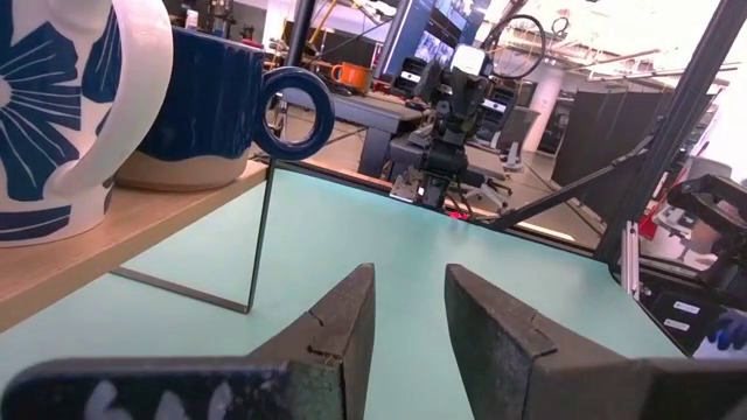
gripper has to go right for the dark blue mug at pixel (216, 99)? Yes or no?
No.
gripper has to go right for the blue-flowered mug at pixel (53, 111)? Yes or no?
No.
How far does the hand have to reach forward to get level with the dark blue mug at pixel (216, 99)?
Approximately 12.2 centimetres.
How far into the scene is the blue-flowered mug at pixel (53, 111), counting from the camera?
Approximately 13.0 centimetres.
